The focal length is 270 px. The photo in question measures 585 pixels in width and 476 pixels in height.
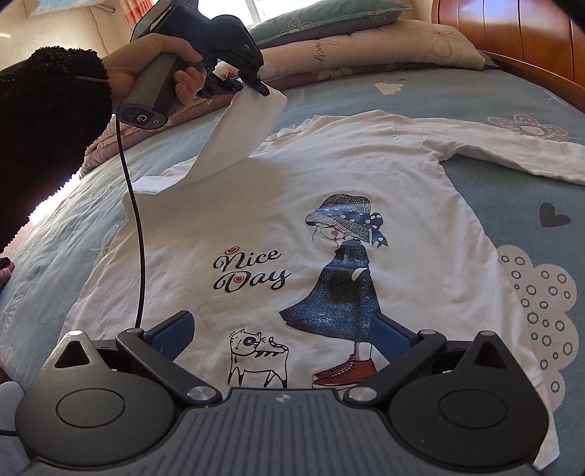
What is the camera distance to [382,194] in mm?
250

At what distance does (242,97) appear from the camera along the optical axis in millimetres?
316

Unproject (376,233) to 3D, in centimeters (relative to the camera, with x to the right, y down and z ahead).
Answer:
(7.7, -1.5, 21.8)

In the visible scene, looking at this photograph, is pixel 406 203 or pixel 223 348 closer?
pixel 223 348

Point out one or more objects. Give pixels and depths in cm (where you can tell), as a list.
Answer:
- white long-sleeved shirt [329,190]: 27.8 cm
- black cable [139,227]
- sleeve [238,136]: 36.4 cm
- blue bed sheet [529,180]

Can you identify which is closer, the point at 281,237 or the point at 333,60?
the point at 281,237

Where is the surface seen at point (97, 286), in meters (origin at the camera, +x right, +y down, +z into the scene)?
(-0.239, 0.045, 0.292)

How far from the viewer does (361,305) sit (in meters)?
0.176

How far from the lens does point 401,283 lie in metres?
0.178

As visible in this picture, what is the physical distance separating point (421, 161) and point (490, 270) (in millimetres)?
157

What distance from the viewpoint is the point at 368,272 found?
193 mm

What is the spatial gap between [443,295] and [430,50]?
0.897 metres

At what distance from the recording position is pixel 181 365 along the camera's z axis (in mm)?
184

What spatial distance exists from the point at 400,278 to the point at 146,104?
0.732 ft

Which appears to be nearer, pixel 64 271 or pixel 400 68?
pixel 64 271

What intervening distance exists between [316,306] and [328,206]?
0.114m

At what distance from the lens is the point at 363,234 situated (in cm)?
22.3

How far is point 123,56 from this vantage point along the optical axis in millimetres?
148
